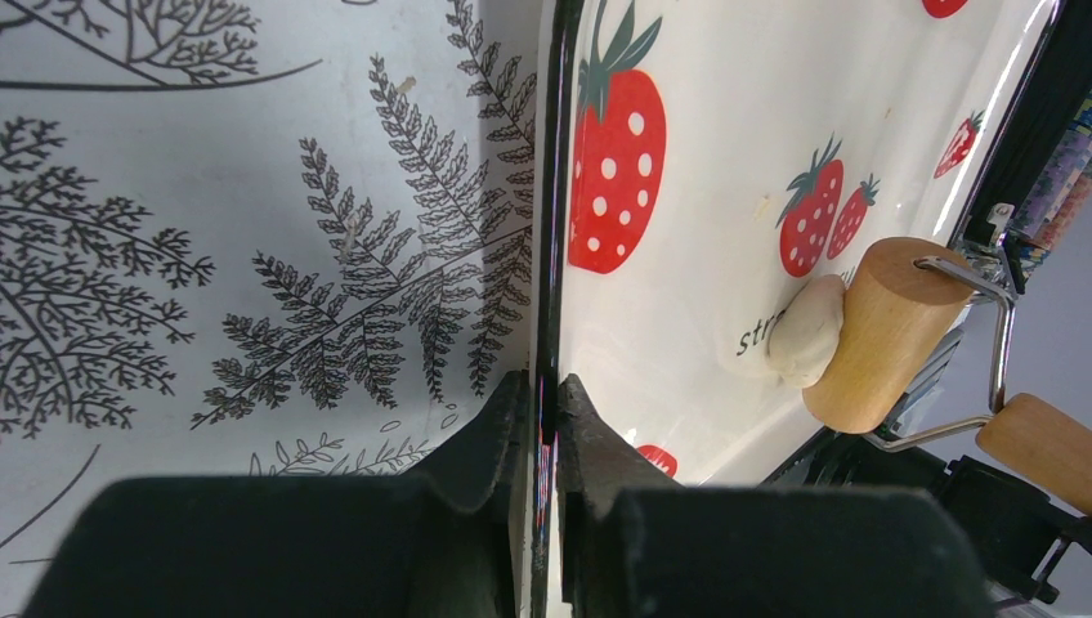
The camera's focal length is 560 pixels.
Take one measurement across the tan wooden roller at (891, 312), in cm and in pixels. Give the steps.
True size ≈ 9.6 cm
Opposite edges: (820, 420), (937, 245)
Apparent size = sqrt((937 - 820)^2 + (420 - 245)^2) = 211 px
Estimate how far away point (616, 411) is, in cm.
18.8
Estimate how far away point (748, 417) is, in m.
0.277
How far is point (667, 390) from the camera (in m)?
0.207
